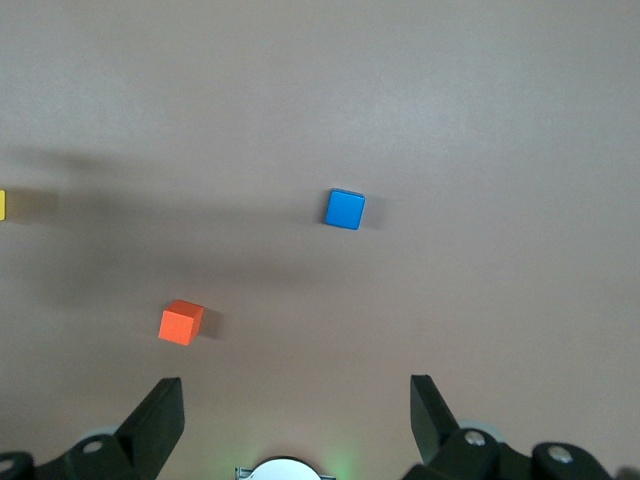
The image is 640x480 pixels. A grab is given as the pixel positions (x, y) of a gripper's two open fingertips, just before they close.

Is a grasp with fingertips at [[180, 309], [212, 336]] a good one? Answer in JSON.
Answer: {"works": false, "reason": "finger_hits_object"}

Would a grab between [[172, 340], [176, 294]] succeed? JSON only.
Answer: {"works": true}

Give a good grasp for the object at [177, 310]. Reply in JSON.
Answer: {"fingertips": [[175, 297], [194, 342]]}

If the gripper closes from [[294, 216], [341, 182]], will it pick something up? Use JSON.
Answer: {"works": false, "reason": "slips"}

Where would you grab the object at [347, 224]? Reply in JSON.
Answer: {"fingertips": [[321, 203], [367, 213]]}

